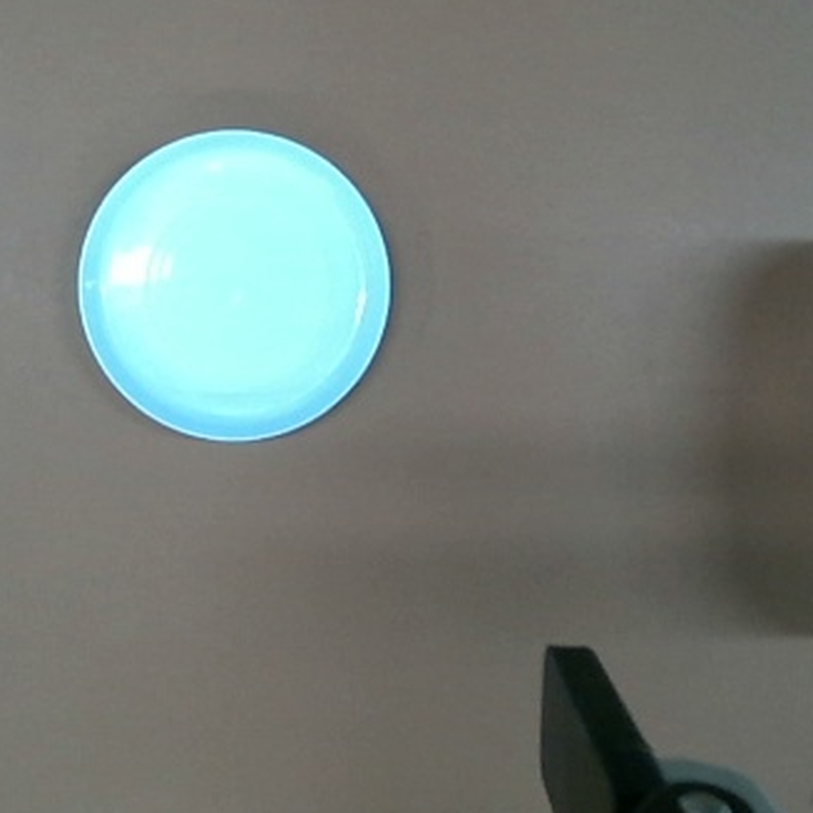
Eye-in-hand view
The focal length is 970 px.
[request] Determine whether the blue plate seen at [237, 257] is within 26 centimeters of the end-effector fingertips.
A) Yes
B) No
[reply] B) No
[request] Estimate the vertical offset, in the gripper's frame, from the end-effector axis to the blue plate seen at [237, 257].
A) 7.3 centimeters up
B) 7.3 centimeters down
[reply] A) 7.3 centimeters up
